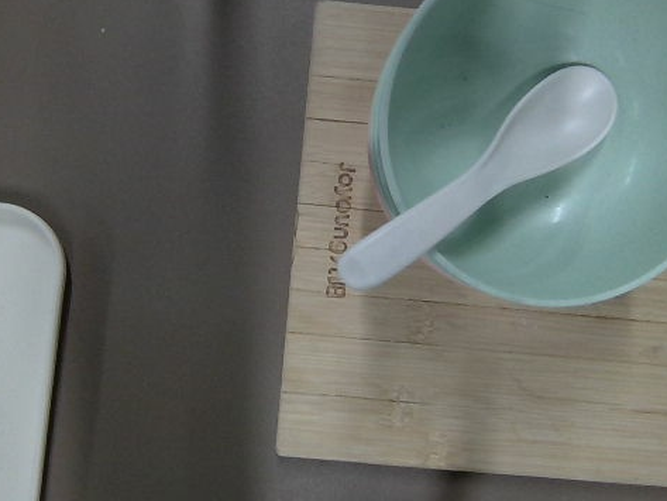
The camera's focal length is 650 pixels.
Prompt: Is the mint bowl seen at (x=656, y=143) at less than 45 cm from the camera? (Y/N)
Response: Y

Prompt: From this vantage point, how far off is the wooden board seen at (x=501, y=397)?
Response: 34.6 cm

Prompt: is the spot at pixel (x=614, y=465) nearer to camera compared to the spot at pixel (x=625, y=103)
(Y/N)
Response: N

